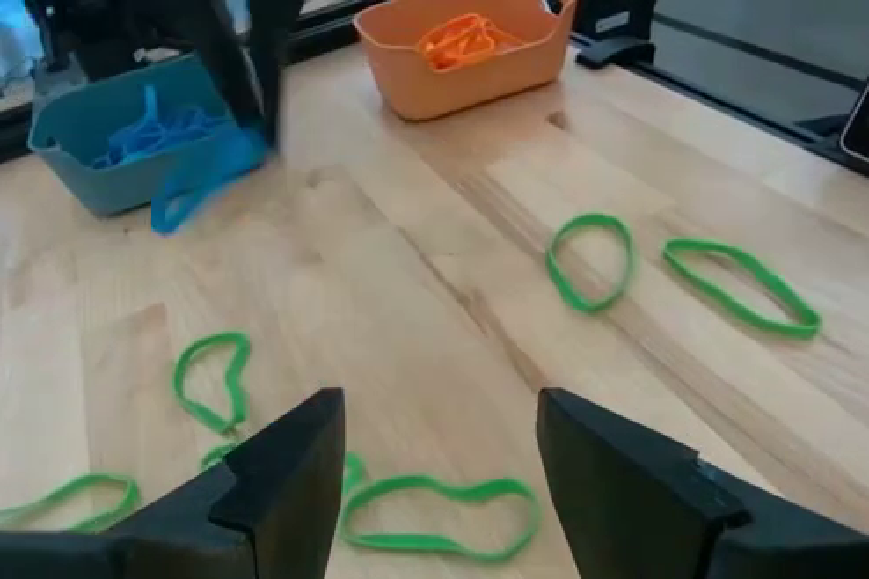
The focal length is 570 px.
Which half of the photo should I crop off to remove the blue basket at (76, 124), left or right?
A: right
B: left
B

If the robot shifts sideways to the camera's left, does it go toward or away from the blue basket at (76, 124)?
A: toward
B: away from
A

